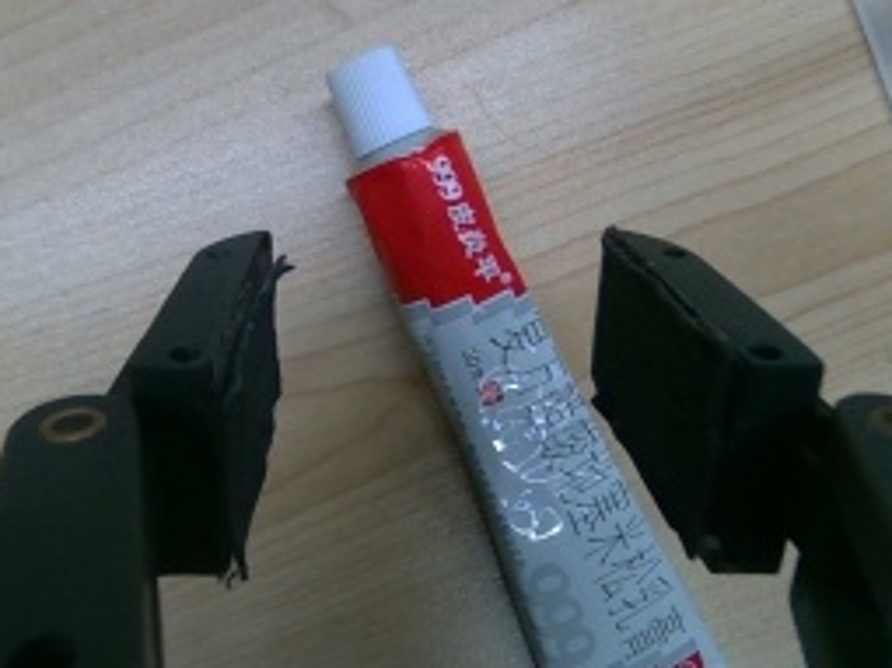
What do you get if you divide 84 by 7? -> It's 12.
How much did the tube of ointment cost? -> I can't tell the price of the tube from this photo.
What width must the gripper clear to close on the white cap at (379, 103)? -> 1.4 cm
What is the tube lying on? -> The tube is lying on a light wooden surface.
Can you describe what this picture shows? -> A red and grey squeeze tube with a white cap lies on a wood-grain surface between the two black jaws of a gripper.
